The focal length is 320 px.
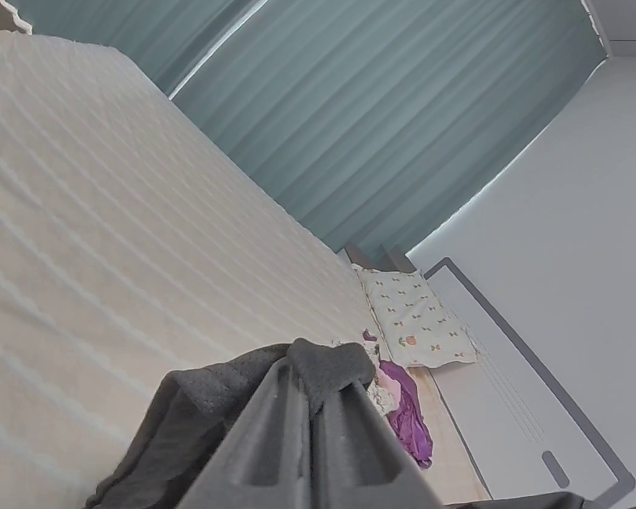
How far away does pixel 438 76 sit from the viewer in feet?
5.25

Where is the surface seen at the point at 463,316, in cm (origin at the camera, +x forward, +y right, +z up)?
(152.0, 72.5, -32.5)

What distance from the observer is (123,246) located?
0.51 m

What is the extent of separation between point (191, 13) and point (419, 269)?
1977 mm

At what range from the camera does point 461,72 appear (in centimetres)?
159.8

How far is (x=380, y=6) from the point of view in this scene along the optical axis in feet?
4.49

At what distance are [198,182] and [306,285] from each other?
50.1 centimetres

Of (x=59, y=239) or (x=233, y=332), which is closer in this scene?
(x=59, y=239)

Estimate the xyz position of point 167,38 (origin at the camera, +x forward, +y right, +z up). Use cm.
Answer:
(132.0, -80.7, 111.7)

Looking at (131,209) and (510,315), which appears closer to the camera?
(131,209)

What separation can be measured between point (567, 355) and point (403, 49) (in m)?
1.70

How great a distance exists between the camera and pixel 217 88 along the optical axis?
59.20 inches

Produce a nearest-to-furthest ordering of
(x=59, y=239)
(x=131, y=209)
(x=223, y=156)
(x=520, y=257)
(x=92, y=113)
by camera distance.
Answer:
(x=59, y=239)
(x=131, y=209)
(x=92, y=113)
(x=223, y=156)
(x=520, y=257)

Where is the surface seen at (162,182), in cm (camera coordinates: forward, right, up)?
(75.6, -40.6, 17.7)

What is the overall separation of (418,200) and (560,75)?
4.576ft

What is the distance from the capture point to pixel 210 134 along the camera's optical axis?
1.63m

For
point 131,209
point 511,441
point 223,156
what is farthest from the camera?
point 223,156

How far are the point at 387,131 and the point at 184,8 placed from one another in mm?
1342

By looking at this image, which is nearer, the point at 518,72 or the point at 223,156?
the point at 223,156

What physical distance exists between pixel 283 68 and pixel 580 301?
5.971 feet

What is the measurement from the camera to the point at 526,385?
1102 millimetres

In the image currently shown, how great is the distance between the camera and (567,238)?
132.2 cm

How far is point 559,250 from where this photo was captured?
1333mm
